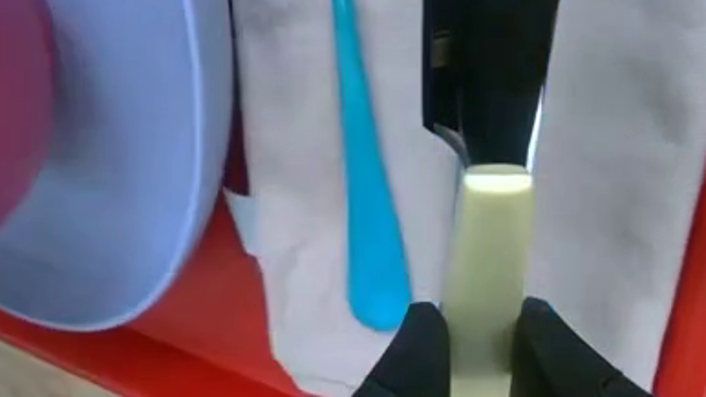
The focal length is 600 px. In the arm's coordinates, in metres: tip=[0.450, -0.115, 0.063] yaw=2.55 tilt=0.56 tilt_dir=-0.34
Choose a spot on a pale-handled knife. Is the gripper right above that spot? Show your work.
Pale-handled knife: at (487, 258)
Where the gripper would land: (550, 230)
Gap right in the image ≈ 0.004 m
Gap up in the image ≈ 0.019 m (measured in the arm's xy plane; from this camera angle, the point appears below the landing spot)
Image right, in the arm's axes = (cos(yaw), sin(yaw)) = (cos(2.55), sin(2.55)) = (-0.830, 0.558)
Image up, in the arm's axes = (-sin(yaw), cos(yaw)) = (-0.558, -0.830)
Move = gap right * image right + gap up * image up = 0.004 * (-0.830, 0.558) + 0.019 * (-0.558, -0.830) = (-0.014, -0.014) m
Goal = tip + move = (0.450, -0.115) + (-0.014, -0.014) = (0.436, -0.129) m
Distance to move = sqrt((-0.014)^2 + (-0.014)^2) = 0.01980 m
Lined up (within 0.02 m)? 0.01980 < 0.02, so yes
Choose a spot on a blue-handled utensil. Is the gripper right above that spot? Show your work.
Blue-handled utensil: at (361, 167)
Where the gripper would land: (550, 230)
Gap right in the image ≈ -0.053 m
Gap up in the image ≈ 0.005 m
Image right, in the arm's axes = (cos(yaw), sin(yaw)) = (cos(2.55), sin(2.55)) = (-0.830, 0.558)
Image up, in the arm's axes = (-sin(yaw), cos(yaw)) = (-0.558, -0.830)
Move = gap right * image right + gap up * image up = -0.053 * (-0.830, 0.558) + 0.005 * (-0.558, -0.830) = (0.041, -0.034) m
Goal = tip + move = (0.450, -0.115) + (0.041, -0.034) = (0.491, -0.149) m
Distance to move = sqrt(0.041^2 + (-0.034)^2) = 0.053 m
Lined up (within 0.02 m)? 0.053 >= 0.02, so no
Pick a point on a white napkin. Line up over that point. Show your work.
White napkin: at (635, 110)
Where the gripper would land: (550, 230)
Gap right in the image ≈ 0.014 m
Gap up in the image ≈ 0.033 m
Image right, in the arm's axes = (cos(yaw), sin(yaw)) = (cos(2.55), sin(2.55)) = (-0.830, 0.558)
Image up, in the arm's axes = (-sin(yaw), cos(yaw)) = (-0.558, -0.830)
Move = gap right * image right + gap up * image up = 0.014 * (-0.830, 0.558) + 0.033 * (-0.558, -0.830) = (-0.030, -0.020) m
Goal = tip + move = (0.450, -0.115) + (-0.030, -0.020) = (0.420, -0.135) m
Distance to move = sqrt((-0.030)^2 + (-0.020)^2) = 0.036 m
Lined up already (within 0.02 m)? 0.036 >= 0.02, so no
